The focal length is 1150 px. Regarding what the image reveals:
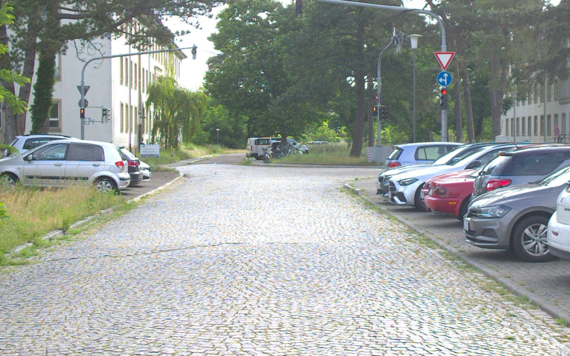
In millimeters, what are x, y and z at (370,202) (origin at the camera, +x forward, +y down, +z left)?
(28991, 624, -2170)

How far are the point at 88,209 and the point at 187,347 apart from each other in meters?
14.8

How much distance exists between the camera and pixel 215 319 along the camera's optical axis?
31.9 ft

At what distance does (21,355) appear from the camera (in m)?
8.19

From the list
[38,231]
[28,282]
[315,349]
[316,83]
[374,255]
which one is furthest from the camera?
[316,83]

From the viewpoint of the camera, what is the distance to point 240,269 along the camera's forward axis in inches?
524

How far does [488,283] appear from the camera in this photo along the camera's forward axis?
43.2ft

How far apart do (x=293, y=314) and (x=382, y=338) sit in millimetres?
1244

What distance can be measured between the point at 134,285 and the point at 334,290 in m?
2.11

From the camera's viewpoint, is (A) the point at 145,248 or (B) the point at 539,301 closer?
(B) the point at 539,301

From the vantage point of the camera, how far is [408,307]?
34.8 feet

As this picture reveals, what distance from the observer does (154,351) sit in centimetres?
817

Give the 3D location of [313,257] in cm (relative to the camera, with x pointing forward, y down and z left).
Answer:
(1491, 102, -37)

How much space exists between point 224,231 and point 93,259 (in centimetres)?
414

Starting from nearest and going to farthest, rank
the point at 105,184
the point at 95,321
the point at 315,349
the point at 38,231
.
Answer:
the point at 315,349 → the point at 95,321 → the point at 38,231 → the point at 105,184

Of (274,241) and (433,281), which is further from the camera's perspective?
(274,241)

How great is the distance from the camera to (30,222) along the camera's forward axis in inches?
683

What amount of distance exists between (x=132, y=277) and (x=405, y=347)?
4931 millimetres

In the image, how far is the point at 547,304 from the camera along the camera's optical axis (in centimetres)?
1125

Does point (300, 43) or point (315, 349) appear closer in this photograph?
point (315, 349)

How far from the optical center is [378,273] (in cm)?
1343

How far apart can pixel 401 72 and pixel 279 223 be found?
50.2 metres

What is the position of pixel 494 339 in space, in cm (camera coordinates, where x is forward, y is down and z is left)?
(906, 127, -165)
